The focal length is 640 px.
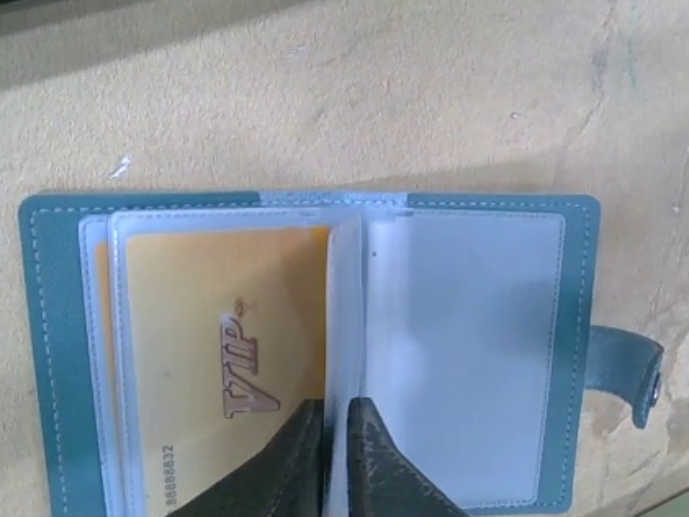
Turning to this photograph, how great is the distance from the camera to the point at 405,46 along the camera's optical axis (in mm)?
184

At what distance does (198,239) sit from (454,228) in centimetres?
7.1

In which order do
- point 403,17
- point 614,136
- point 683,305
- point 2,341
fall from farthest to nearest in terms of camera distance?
point 683,305
point 614,136
point 403,17
point 2,341

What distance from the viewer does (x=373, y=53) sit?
181 mm

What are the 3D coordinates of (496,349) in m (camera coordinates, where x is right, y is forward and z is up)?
(0.046, 0.190, -0.028)

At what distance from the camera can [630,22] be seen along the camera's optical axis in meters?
0.21

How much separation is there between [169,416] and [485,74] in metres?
0.13

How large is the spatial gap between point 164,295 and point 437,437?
0.09 meters

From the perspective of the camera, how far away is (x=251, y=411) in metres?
0.17

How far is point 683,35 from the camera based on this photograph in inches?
8.55

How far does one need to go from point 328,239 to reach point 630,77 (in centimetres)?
12.1

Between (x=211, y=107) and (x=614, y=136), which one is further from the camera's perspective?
(x=614, y=136)

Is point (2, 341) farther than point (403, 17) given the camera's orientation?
No

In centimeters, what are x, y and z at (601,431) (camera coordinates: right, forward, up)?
(10.0, 23.8, -6.7)

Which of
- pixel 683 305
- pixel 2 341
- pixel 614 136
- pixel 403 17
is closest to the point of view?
pixel 2 341

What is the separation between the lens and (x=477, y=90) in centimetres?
19.4

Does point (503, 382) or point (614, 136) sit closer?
point (503, 382)

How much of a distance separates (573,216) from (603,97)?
5.1 cm

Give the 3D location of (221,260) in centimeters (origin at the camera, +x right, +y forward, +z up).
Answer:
(-3.1, 16.4, -0.1)

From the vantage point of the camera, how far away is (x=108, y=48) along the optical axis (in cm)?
15.8

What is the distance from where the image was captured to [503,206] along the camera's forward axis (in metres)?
0.18

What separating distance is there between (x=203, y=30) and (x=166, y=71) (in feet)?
0.05

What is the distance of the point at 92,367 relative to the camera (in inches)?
6.42
